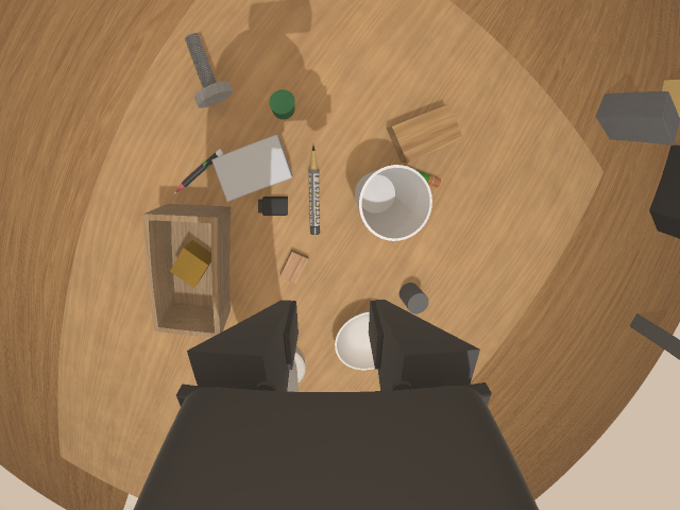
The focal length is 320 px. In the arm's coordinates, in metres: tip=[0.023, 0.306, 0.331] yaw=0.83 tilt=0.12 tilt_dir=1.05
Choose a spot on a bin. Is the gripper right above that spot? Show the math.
Bin: at (171, 292)
Spot straight below the gripper: (306, 207)
Gap right in the picture ~ -0.206 m
Gap up in the picture ~ -0.111 m
Picture right, in the arm's axes = (cos(yaw), sin(yaw)) = (cos(0.83), sin(0.83)) = (0.675, 0.738)
Picture up, in the arm's axes = (-sin(yaw), cos(yaw)) = (-0.738, 0.675)
Move = gap right * picture right + gap up * picture up = -0.206 * (0.675, 0.738) + (-0.111) * (-0.738, 0.675) = (-0.057, -0.227) m
Goal = tip + move = (0.023, 0.306) + (-0.057, -0.227) = (-0.034, 0.079) m
Distance to move = sqrt((-0.057)**2 + (-0.227)**2) = 0.234 m
Lined up (within 0.02 m)? 0.234 >= 0.02, so no
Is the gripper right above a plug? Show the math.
Plug: at (273, 206)
Spot straight below the gripper: (306, 207)
Gap right in the picture ~ -0.044 m
Gap up in the picture ~ 0.005 m
Picture right, in the arm's axes = (cos(yaw), sin(yaw)) = (cos(0.83), sin(0.83)) = (0.675, 0.738)
Picture up, in the arm's axes = (-sin(yaw), cos(yaw)) = (-0.738, 0.675)
Move = gap right * picture right + gap up * picture up = -0.044 * (0.675, 0.738) + 0.005 * (-0.738, 0.675) = (-0.033, -0.029) m
Goal = tip + move = (0.023, 0.306) + (-0.033, -0.029) = (-0.010, 0.277) m
Distance to move = sqrt((-0.033)**2 + (-0.029)**2) = 0.044 m
Lined up (within 0.02 m)? 0.044 >= 0.02, so no
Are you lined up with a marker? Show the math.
Marker: at (313, 194)
Spot straight below the gripper: (306, 207)
Gap right in the picture ~ 0.010 m
Gap up in the picture ~ 0.019 m
Picture right, in the arm's axes = (cos(yaw), sin(yaw)) = (cos(0.83), sin(0.83)) = (0.675, 0.738)
Picture up, in the arm's axes = (-sin(yaw), cos(yaw)) = (-0.738, 0.675)
Move = gap right * picture right + gap up * picture up = 0.010 * (0.675, 0.738) + 0.019 * (-0.738, 0.675) = (-0.007, 0.020) m
Goal = tip + move = (0.023, 0.306) + (-0.007, 0.020) = (0.016, 0.326) m
Distance to move = sqrt((-0.007)**2 + 0.020**2) = 0.021 m
Lined up (within 0.02 m)? 0.021 >= 0.02, so no
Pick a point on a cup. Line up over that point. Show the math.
Cup: at (393, 202)
Spot straight below the gripper: (306, 207)
Gap right in the picture ~ 0.122 m
Gap up in the picture ~ 0.006 m
Picture right, in the arm's axes = (cos(yaw), sin(yaw)) = (cos(0.83), sin(0.83)) = (0.675, 0.738)
Picture up, in the arm's axes = (-sin(yaw), cos(yaw)) = (-0.738, 0.675)
Move = gap right * picture right + gap up * picture up = 0.122 * (0.675, 0.738) + 0.006 * (-0.738, 0.675) = (0.078, 0.094) m
Goal = tip + move = (0.023, 0.306) + (0.078, 0.094) = (0.101, 0.400) m
Distance to move = sqrt(0.078**2 + 0.094**2) = 0.122 m
Lined up to begin with (within 0.02 m)? 0.122 >= 0.02, so no
